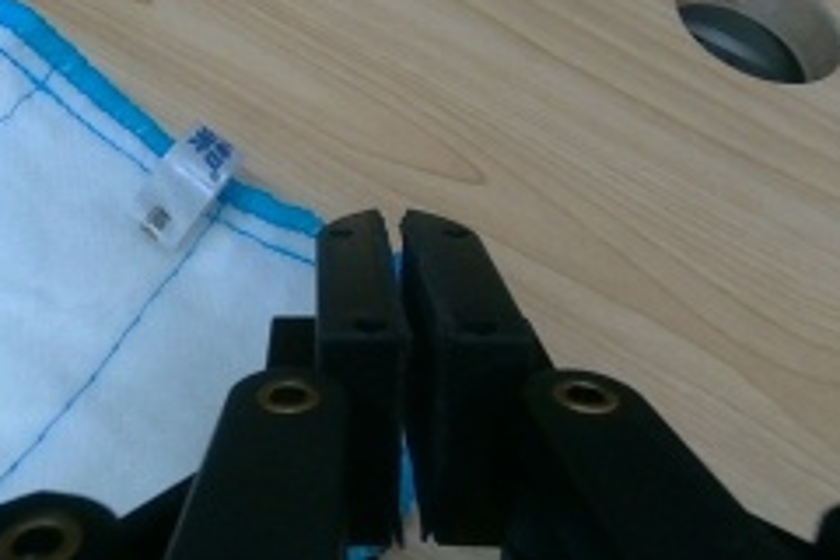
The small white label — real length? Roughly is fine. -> 23 millimetres.
